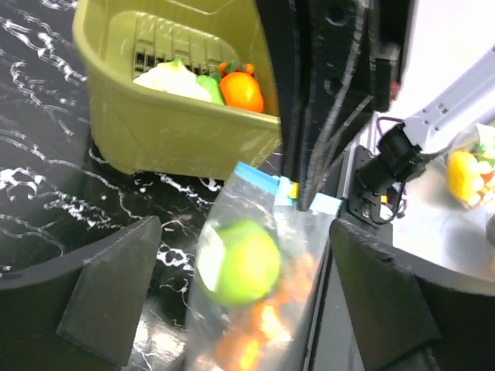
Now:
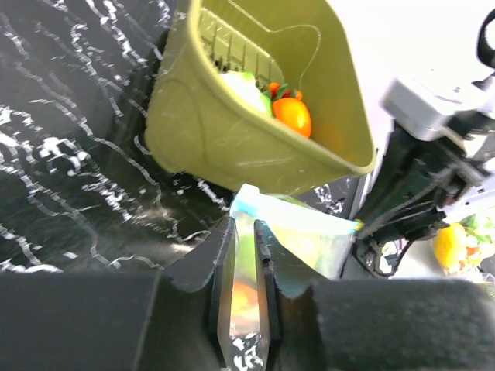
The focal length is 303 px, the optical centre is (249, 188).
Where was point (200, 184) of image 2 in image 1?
[162, 178]
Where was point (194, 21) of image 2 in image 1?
[79, 25]
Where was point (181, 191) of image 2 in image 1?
[143, 189]
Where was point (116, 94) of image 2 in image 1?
[64, 116]
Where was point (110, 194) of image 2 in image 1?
[71, 207]
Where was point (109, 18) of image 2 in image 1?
[46, 48]
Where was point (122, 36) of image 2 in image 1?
[62, 62]
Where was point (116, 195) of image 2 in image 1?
[77, 207]
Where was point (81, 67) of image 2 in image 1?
[26, 101]
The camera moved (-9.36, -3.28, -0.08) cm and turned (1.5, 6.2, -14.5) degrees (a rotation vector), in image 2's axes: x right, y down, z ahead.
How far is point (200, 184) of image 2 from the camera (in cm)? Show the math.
Match in image 1: (162, 178)
Lens distortion: small
Corrected for the turn = (162, 178) rotated by (-1.5, -6.2, 14.5) degrees = (130, 159)
Parallax in x = 130 − 200 = -70 px
Pixels from centre = 130 − 249 = -119 px
Depth = (focal length × move right − pixels from centre × move ahead) ÷ parallax = (303 × (-9.36) − (-119) × (-0.08)) ÷ (-70) = (-2836.08 − 9.52) ÷ (-70) = -2845.6 ÷ (-70) = 40.7 cm
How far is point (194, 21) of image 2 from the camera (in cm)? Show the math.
Match in image 1: (79, 25)
Lens distortion: small
Corrected for the turn = (79, 25) rotated by (-1.5, -6.2, 14.5) degrees = (85, -18)
Parallax in x = 85 − 194 = -109 px
Pixels from centre = 85 − 249 = -164 px
Depth = (focal length × move right − pixels from centre × move ahead) ÷ parallax = (303 × (-9.36) − (-164) × (-0.08)) ÷ (-109) = (-2836.08 − 13.12) ÷ (-109) = -2849.2 ÷ (-109) = 26.1 cm
